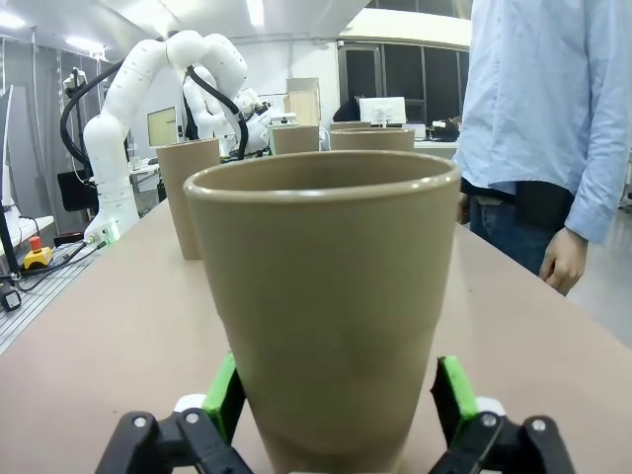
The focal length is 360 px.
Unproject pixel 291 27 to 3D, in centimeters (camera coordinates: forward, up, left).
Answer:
(466.7, 333.7, 37.0)

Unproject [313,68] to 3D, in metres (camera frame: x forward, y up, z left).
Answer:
(5.167, 2.842, 0.043)

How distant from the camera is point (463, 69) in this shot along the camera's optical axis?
209.72 inches

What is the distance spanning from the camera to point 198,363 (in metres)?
0.273

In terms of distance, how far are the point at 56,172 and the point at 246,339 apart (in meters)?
5.067

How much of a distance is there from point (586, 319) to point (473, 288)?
128mm

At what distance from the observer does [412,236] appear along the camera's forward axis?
0.067 metres

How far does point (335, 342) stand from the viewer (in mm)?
74

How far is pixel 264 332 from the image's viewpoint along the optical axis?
0.253ft

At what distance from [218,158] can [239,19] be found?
484.1 cm

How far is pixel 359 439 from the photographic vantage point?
92 millimetres

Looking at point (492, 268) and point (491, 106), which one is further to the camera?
point (491, 106)

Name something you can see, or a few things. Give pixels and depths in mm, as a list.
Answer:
- screen (380, 110): 4660 mm

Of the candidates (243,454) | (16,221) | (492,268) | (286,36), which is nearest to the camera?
(243,454)

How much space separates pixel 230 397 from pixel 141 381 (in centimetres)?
19.5

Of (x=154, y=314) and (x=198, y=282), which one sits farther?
(x=198, y=282)

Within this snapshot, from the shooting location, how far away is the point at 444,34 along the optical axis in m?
4.872

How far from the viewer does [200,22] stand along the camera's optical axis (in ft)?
13.068
